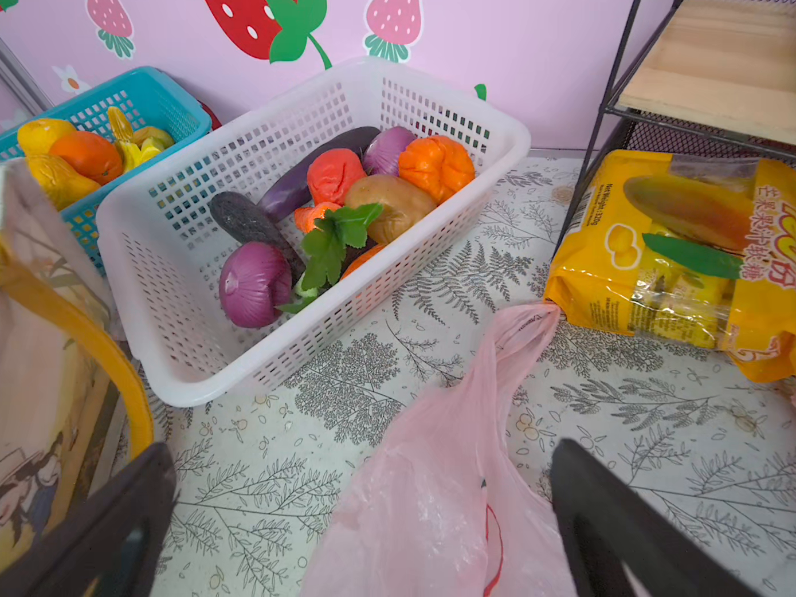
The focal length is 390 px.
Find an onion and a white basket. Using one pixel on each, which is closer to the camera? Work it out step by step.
Onion: pixel (256, 276), depth ~ 34.2 cm
White basket: pixel (164, 247), depth ~ 42.4 cm
Compare the depths: 34.2 < 42.4
Answer: onion
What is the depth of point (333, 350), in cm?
35.5
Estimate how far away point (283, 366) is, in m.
0.306
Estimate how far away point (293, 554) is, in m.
0.266
